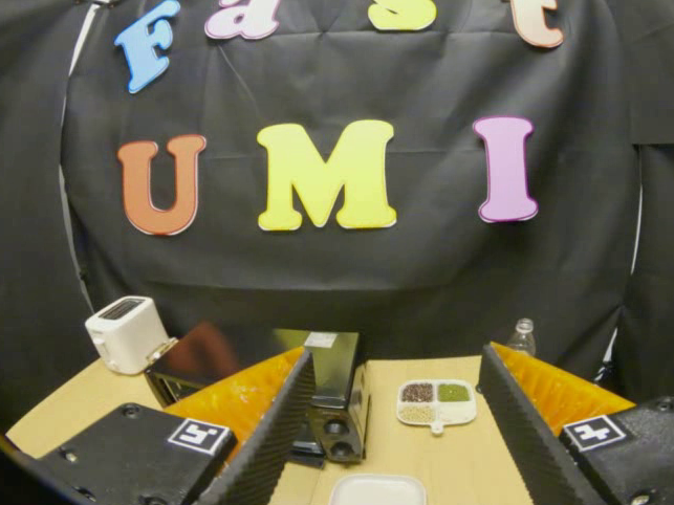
- i need the depth for pixel <421, 392>
- around 65.6 cm
- Need depth of pixel <656, 360> from the camera.
- around 56.9 cm
- Where along the depth axis is pixel <176, 381>, counting from the camera?
- around 48.7 cm
- Does pixel <516, 201> appear closer to the camera than pixel <257, 305> in this picture?
- yep
- Depth estimate for pixel <351, 412>, please.
- around 44.2 cm
- In this photo, does pixel <588, 0> lie less than 30 cm from the point the shot was taken from?
- nope
